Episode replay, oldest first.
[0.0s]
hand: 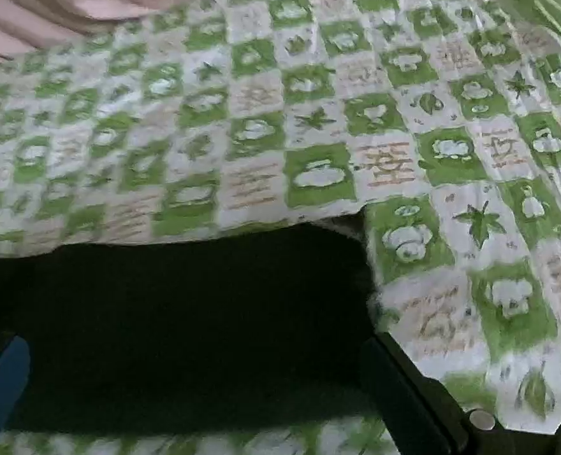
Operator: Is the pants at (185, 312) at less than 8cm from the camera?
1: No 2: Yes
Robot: 1: No
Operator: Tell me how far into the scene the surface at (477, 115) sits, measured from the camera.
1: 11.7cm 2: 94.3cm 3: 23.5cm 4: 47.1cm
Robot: 3: 23.5cm
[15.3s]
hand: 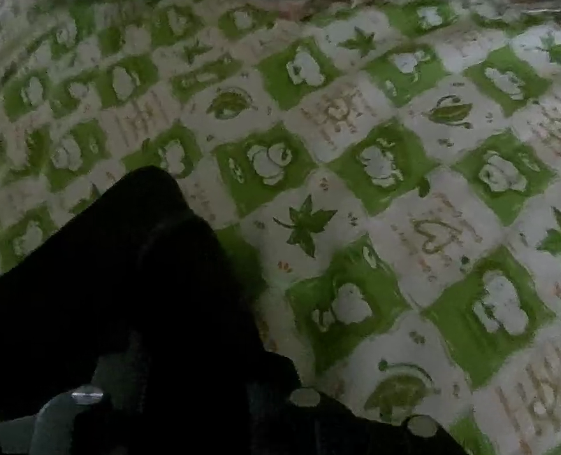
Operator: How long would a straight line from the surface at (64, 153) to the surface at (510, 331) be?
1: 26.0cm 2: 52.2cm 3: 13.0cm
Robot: 1: 26.0cm
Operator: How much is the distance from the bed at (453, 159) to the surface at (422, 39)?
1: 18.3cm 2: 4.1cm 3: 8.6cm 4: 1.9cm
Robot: 3: 8.6cm
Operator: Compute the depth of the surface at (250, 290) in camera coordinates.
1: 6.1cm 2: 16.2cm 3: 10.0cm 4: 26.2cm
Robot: 2: 16.2cm
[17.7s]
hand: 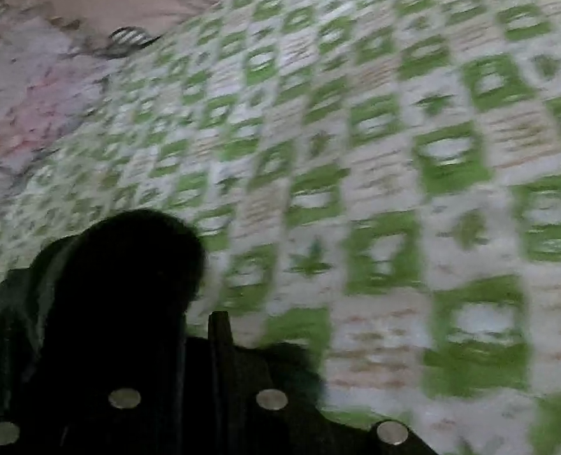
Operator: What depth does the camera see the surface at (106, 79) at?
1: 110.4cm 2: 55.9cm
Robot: 2: 55.9cm
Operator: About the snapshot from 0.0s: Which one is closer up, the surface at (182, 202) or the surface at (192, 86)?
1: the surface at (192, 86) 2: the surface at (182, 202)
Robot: 2: the surface at (182, 202)
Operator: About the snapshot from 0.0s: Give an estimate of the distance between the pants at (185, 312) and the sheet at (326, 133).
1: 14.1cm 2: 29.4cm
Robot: 1: 14.1cm
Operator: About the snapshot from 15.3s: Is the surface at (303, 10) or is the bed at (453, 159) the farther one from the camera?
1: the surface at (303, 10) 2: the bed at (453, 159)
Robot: 1: the surface at (303, 10)
